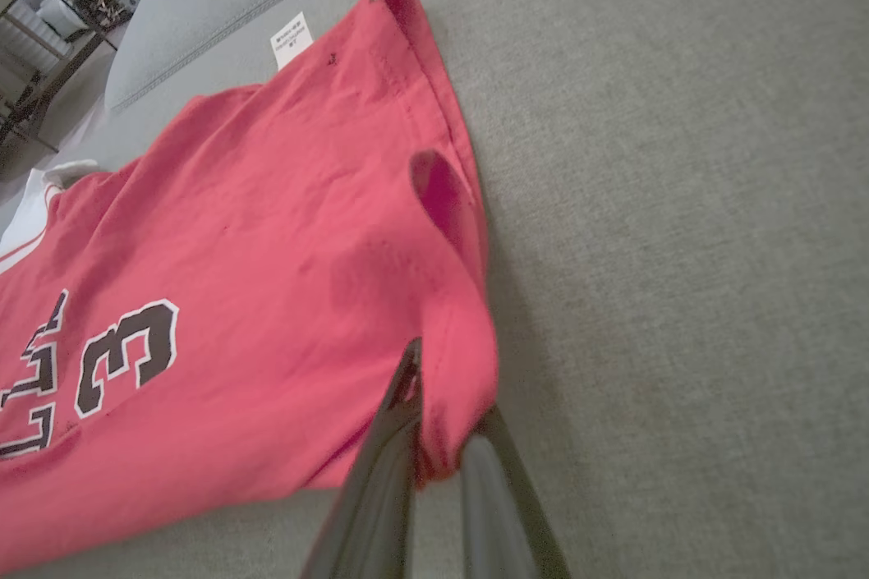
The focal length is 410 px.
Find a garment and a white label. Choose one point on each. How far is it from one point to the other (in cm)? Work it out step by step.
Garment: at (161, 370), depth ~ 17.8 cm
White label: at (292, 38), depth ~ 26.9 cm
Difference in the image plane ~ 21.4 cm
Depth difference = 26.9 - 17.8 = 9.1 cm
Straight-line distance = sqrt(difference in the image plane**2 + depth difference**2) = sqrt(21.4**2 + 9.1**2) = 23.3 cm
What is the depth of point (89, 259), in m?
0.222
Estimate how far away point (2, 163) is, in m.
2.008
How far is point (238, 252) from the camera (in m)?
0.187
